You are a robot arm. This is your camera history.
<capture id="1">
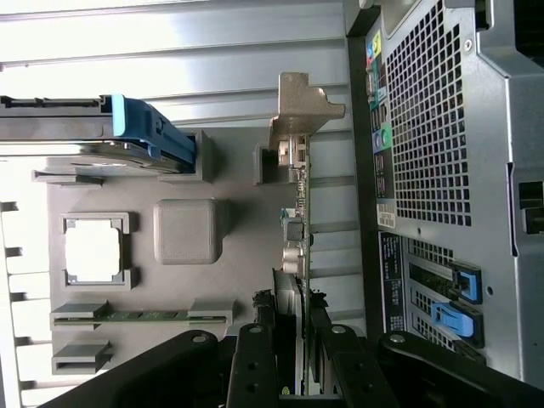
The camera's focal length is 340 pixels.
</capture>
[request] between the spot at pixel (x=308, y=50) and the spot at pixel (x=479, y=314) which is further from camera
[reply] spot at pixel (x=308, y=50)
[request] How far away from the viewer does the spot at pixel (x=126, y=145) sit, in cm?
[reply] 14.4
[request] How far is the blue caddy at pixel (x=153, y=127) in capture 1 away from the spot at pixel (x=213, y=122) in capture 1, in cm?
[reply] 14.6
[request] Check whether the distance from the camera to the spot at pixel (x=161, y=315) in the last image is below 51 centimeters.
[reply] yes
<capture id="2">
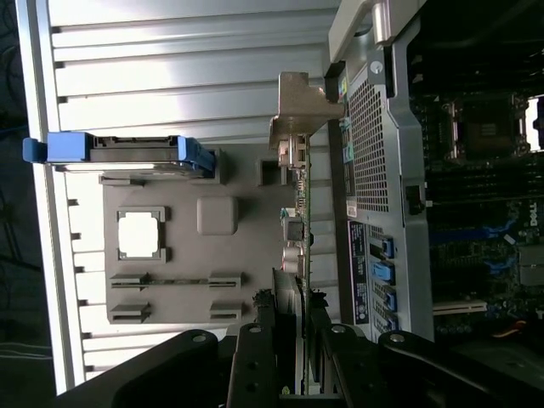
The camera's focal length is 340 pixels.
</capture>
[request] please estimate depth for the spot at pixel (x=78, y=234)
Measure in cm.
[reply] 39.3
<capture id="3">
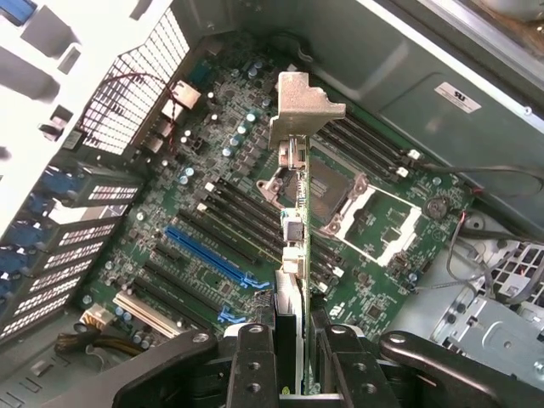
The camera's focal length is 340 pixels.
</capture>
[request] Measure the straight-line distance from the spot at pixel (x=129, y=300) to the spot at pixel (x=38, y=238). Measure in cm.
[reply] 12.6
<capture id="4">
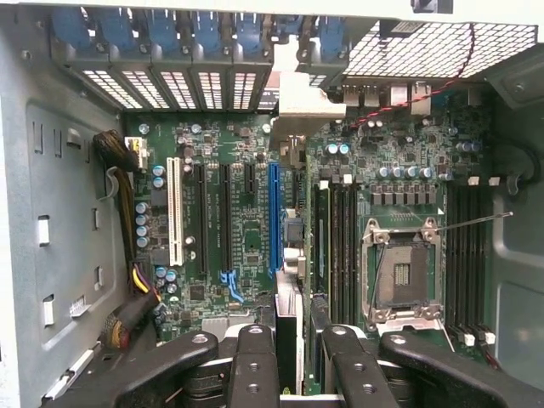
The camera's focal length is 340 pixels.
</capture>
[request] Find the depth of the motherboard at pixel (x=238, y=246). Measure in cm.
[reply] 28.3
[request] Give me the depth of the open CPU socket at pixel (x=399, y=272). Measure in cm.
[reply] 30.1
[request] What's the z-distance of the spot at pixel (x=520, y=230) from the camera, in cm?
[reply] 28.8
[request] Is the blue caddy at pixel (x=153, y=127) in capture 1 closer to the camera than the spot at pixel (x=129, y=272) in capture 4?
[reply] yes
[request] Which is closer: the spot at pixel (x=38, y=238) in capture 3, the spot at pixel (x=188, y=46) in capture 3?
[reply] spot at pixel (x=38, y=238) in capture 3
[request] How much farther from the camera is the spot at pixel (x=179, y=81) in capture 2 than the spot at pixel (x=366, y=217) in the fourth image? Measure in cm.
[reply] 9.2
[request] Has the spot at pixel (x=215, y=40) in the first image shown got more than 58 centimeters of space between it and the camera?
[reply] no
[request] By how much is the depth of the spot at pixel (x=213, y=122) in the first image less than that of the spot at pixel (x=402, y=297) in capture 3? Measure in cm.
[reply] 5.2
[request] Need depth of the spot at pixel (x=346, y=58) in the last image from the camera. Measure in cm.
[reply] 17.9
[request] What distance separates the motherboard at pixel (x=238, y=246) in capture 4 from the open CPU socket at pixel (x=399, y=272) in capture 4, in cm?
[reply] 14.7
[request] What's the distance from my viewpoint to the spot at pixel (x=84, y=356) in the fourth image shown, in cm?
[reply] 18.8
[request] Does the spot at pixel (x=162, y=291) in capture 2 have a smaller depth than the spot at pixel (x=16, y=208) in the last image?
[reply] no
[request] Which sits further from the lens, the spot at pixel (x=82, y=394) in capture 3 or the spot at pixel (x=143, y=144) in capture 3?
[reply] spot at pixel (x=143, y=144) in capture 3
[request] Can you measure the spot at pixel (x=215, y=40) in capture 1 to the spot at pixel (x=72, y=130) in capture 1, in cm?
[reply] 19.2
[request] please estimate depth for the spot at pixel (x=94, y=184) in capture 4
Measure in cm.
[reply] 21.5
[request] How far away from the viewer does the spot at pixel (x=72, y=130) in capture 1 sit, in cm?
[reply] 13.5
